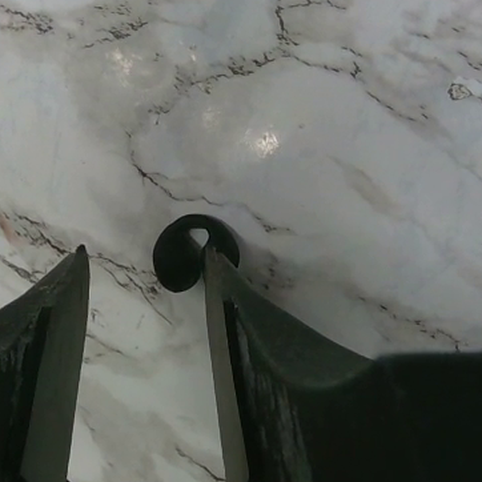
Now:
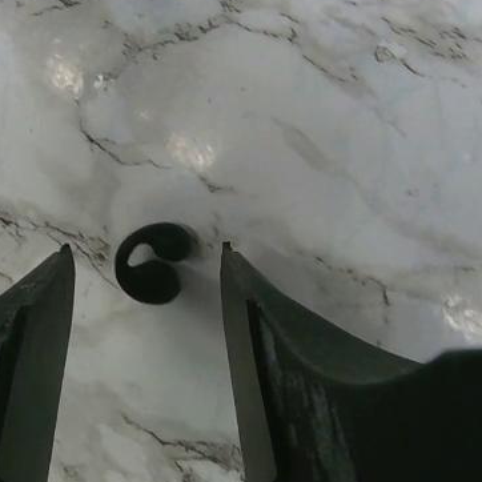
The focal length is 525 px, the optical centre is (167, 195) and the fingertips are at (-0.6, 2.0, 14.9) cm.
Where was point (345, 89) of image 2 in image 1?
[414, 129]
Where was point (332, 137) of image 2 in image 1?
[399, 180]
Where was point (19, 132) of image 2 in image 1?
[71, 163]
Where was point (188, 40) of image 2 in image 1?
[242, 74]
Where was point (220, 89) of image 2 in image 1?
[276, 126]
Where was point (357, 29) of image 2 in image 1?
[429, 64]
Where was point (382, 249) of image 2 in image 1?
[455, 302]
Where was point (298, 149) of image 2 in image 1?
[361, 191]
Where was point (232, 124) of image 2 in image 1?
[289, 162]
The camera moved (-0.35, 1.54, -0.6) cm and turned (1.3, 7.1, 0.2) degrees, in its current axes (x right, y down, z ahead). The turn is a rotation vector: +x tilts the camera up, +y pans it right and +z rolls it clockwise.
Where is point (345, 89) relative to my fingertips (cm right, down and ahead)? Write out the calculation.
Same point in image 1: (414, 129)
Lens distortion: small
With the camera's turn undone = (414, 129) rotated by (-1.3, -7.1, -0.2) degrees = (338, 143)
Disparity in y = 143 - 89 = 54 px
Pixels from centre = 143 - 195 = -52 px
Depth = (focal length * move down - pixels from centre * move ahead) / disparity = (525 * 1.54 - (-52) * (-0.6)) / 54 = (808.5 - 31.2) / 54 = 777.3 / 54 = 14.4 cm
Right of the camera = (x - centre x) * depth / focal length = (345 - 167) * 14.4 / 525 = 4.9 cm
Down from the camera = (y - centre y) * depth / focal length = (89 - 195) * 14.4 / 525 = -2.9 cm
Offset = (right, down, depth) - fingertips = (4.9, -2.9, 14.4) - (-0.6, 2.0, 14.9) = (5.5, -4.9, -0.5) cm
Is that point where the fingertips would close? no
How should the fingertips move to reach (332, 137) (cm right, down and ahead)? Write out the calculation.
Same point in image 1: (399, 180)
Lens distortion: small
With the camera's turn undone = (399, 180) rotated by (-1.3, -7.1, -0.2) degrees = (325, 192)
Disparity in y = 192 - 137 = 55 px
Pixels from centre = 192 - 195 = -3 px
Depth = (focal length * move down - pixels from centre * move ahead) / disparity = (525 * 1.54 - (-3) * (-0.6)) / 55 = (808.5 - 1.8) / 55 = 806.7 / 55 = 14.7 cm
Right of the camera = (x - centre x) * depth / focal length = (332 - 167) * 14.7 / 525 = 4.6 cm
Down from the camera = (y - centre y) * depth / focal length = (137 - 195) * 14.7 / 525 = -1.6 cm
Offset = (right, down, depth) - fingertips = (4.6, -1.6, 14.7) - (-0.6, 2.0, 14.9) = (5.2, -3.6, -0.2) cm
Is that point where the fingertips would close? no
